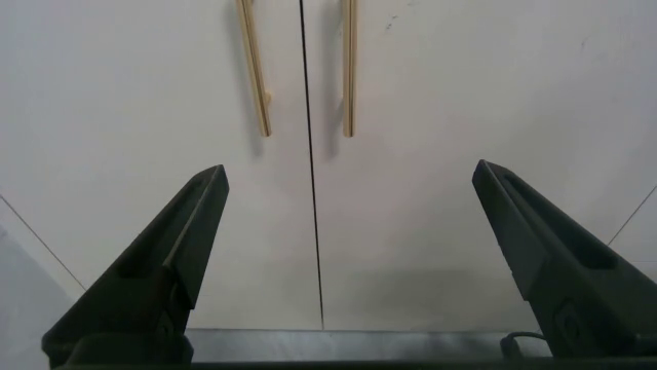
For this image, determine the depth of the surface at (95,209). [inches] Roughly is fine. Use a full sentence.
=> The photo places the surface at (95,209) at a depth of 16 inches.
For this image, determine the depth of the surface at (233,217). [inches] Roughly is fine. Use a full sentence.
=> The photo places the surface at (233,217) at a depth of 16 inches.
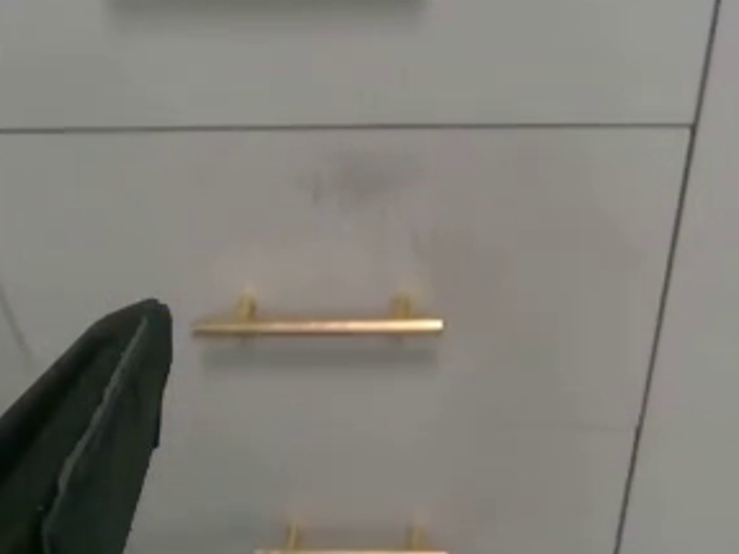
For this image, determine the depth of the surface at (217,65). [inches] Roughly is fine. Use a full sentence.
=> The photo places the surface at (217,65) at a depth of 17 inches.
For this image, determine the depth of the surface at (70,132). [inches] Roughly is fine. Use a full sentence.
=> The photo places the surface at (70,132) at a depth of 18 inches.
